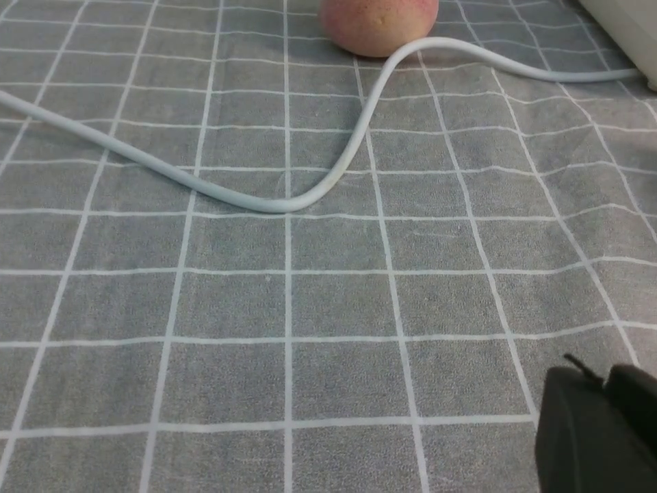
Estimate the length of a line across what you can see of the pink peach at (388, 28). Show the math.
Physical size ≈ 7.2 cm
Endpoints: (323, 28), (431, 28)
Size in pixels = 431 − 323 = 108 px
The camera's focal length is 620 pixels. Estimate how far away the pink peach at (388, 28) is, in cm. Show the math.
Depth = focal length × physical size / size in pixels = 620 × 7.2 / 108 = 41.3 cm
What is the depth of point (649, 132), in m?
0.394
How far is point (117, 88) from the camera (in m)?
0.358
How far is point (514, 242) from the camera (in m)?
0.315
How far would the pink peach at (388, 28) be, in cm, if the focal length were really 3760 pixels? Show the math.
Depth = focal length × physical size / size in pixels = 3760 × 7.2 / 108 = 250.7 cm
